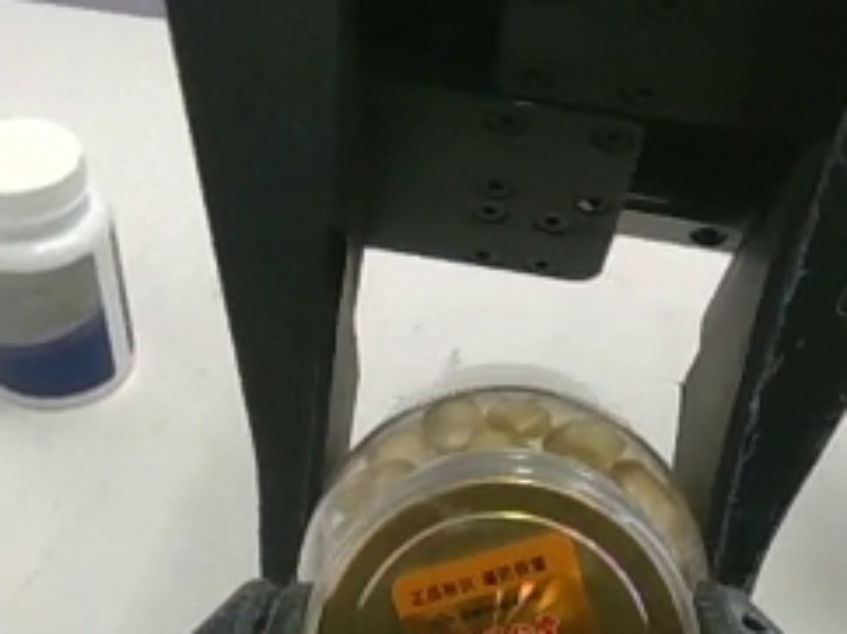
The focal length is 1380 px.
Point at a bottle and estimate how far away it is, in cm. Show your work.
Position in the image: (498, 551)
Opposite edges: (306, 612), (694, 612)
Apparent size = 694 - 306 = 388 px
Real size: about 3.8 cm
Distance from the camera = focal length * real size / apparent size = 1380 * 3.8 / 388 = 13.5 cm
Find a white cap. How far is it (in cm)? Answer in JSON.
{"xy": [19, 173], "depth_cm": 41.1}
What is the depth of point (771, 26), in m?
0.162
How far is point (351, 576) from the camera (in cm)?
13.5
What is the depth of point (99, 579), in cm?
41.8
